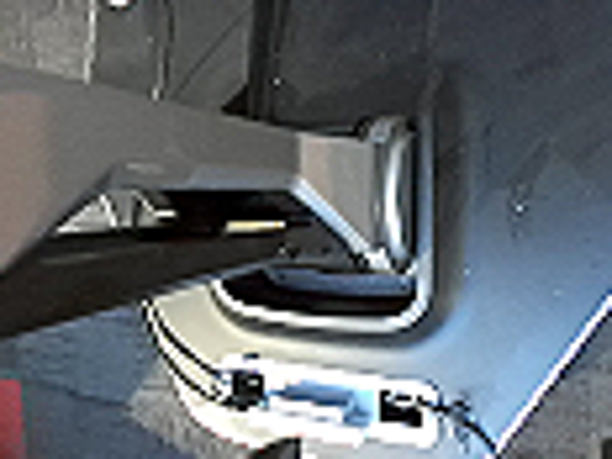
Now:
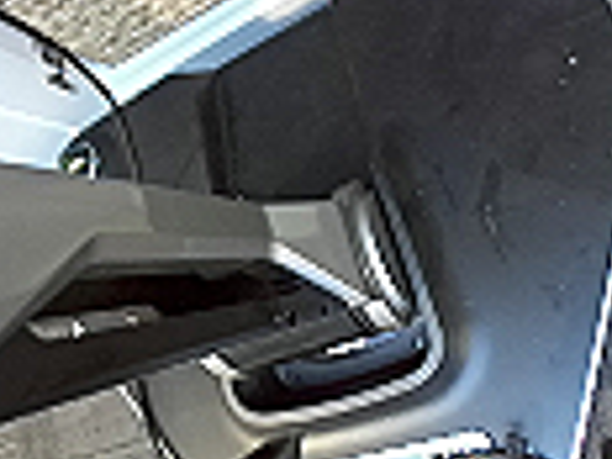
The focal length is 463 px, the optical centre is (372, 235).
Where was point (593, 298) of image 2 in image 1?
[583, 313]
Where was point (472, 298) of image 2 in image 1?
[471, 267]
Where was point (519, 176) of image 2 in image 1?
[566, 167]
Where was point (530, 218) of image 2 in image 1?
[558, 213]
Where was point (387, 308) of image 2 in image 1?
[387, 258]
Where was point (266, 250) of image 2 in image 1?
[287, 182]
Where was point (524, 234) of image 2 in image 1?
[546, 227]
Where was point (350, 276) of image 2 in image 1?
[361, 223]
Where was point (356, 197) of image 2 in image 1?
[394, 135]
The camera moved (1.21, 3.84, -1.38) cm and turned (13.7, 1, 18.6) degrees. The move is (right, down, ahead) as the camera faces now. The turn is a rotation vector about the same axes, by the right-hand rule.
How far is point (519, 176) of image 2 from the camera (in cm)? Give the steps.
Match in image 1: (566, 167)
Lens distortion: small
Without the rotation = (566, 167) rotated by (-13.7, -1, -18.6) degrees = (539, 221)
Disparity in y = 221 - 176 = 45 px
Pixels from centre = 221 - 235 = -14 px
Depth = (focal length * move down - pixels from centre * move ahead) / disparity = (463 * 3.84 - (-14) * (-1.38)) / 45 = (1777.92 - 19.32) / 45 = 1758.6 / 45 = 39.1 cm
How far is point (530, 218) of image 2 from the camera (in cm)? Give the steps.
Match in image 1: (558, 213)
Lens distortion: small
Without the rotation = (558, 213) rotated by (-13.7, -1, -18.6) degrees = (550, 265)
Disparity in y = 265 - 218 = 47 px
Pixels from centre = 265 - 235 = 30 px
Depth = (focal length * move down - pixels from centre * move ahead) / disparity = (463 * 3.84 - 30 * (-1.38)) / 47 = (1777.92 - (-41.4)) / 47 = 1819.32 / 47 = 38.7 cm
